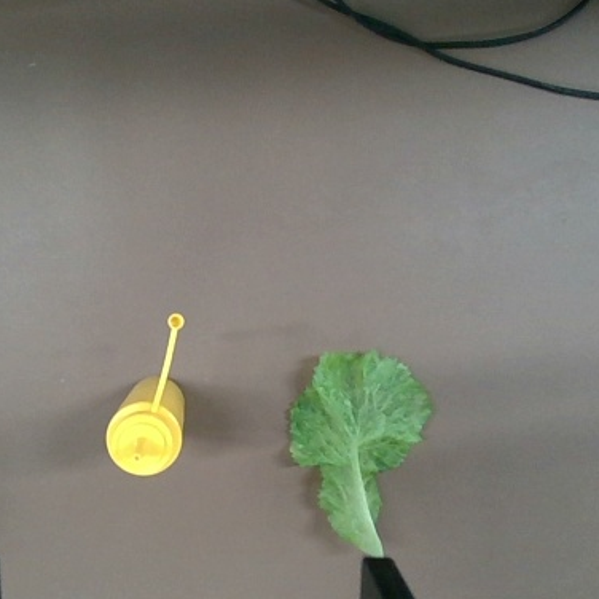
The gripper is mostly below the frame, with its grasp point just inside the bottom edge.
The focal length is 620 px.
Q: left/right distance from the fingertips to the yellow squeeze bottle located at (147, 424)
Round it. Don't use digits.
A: left by four centimetres
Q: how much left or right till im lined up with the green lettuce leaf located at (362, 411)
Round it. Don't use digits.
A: right by thirteen centimetres
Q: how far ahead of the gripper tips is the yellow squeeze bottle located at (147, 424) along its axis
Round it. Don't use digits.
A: twenty-two centimetres
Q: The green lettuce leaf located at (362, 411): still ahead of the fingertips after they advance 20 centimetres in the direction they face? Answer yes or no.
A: yes
